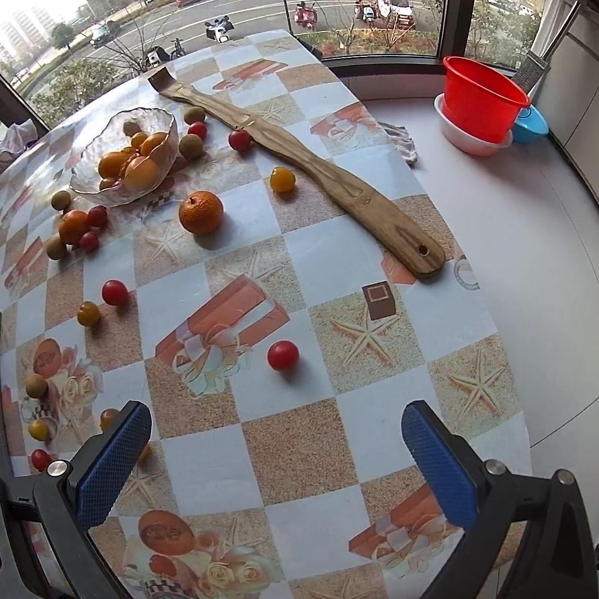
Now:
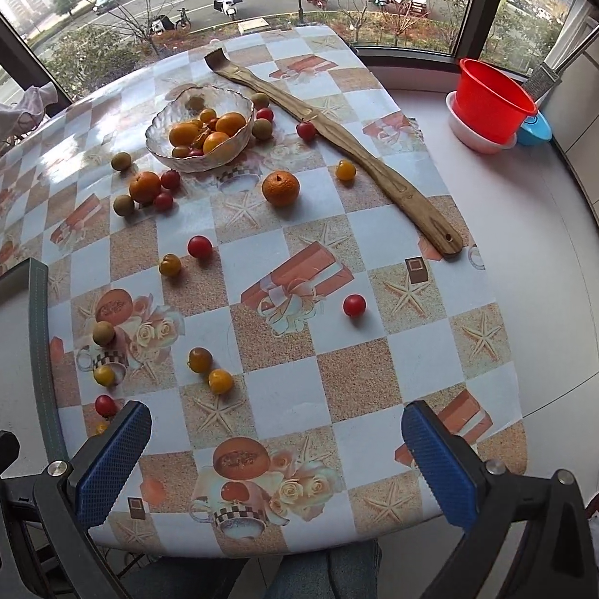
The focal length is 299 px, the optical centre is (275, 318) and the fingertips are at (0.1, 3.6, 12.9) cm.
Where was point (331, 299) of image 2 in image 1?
[258, 349]
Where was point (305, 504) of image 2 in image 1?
[237, 589]
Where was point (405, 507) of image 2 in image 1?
out of view
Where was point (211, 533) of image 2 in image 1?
out of view
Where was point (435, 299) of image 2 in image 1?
[406, 339]
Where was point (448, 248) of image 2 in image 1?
[423, 265]
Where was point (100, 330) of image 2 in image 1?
[31, 383]
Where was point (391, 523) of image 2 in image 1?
out of view
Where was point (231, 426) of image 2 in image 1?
[152, 497]
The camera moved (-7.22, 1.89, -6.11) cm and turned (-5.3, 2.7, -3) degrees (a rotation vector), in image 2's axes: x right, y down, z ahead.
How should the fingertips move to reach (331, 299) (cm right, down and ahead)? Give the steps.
Match in image 1: (258, 349)
Lens distortion: small
Without the rotation = (258, 349) rotated by (5.3, -2.7, 3) degrees = (243, 320)
Disparity in x = 243 − 331 = -88 px
Pixels from centre = 243 − 275 = -32 px
Depth = (focal length × move right − pixels from centre × move ahead) ÷ disparity = (299 × (-7.22) − (-32) × (-6.11)) ÷ (-88) = (-2158.78 − 195.52) ÷ (-88) = -2354.3 ÷ (-88) = 26.8 cm
Right of the camera = (x − centre x) × depth ÷ focal length = (331 − 275) × 26.8 ÷ 299 = 5.0 cm
Down from the camera = (y − centre y) × depth ÷ focal length = (299 − 318) × 26.8 ÷ 299 = -1.7 cm
From the fingertips = (right, down, depth) − fingertips = (5.0, -1.7, 26.8) − (0.1, 3.6, 12.9) = (4.9, -5.3, 13.9) cm
Between the fingers? no
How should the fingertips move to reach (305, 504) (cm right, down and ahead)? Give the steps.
Match in image 1: (237, 589)
Lens distortion: too large to triangulate
Estimated depth ≈ 22.9 cm
Right of the camera ≈ 2.7 cm
Down from the camera ≈ 16.6 cm
From the fingertips = (right, down, depth) − fingertips = (2.7, 16.6, 22.9) − (0.1, 3.6, 12.9) = (2.6, 13.0, 10.0) cm
Between the fingers? no
